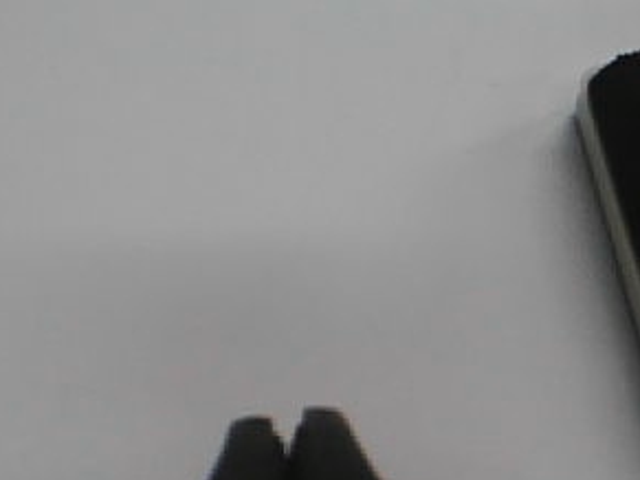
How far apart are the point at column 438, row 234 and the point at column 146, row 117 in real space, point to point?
About 8.5 centimeters.
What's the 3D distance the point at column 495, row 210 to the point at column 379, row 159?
About 3.3 centimeters.
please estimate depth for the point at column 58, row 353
About 27.8 centimeters.
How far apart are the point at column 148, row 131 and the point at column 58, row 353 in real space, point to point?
About 6.3 centimeters.
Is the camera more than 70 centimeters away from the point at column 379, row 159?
No.
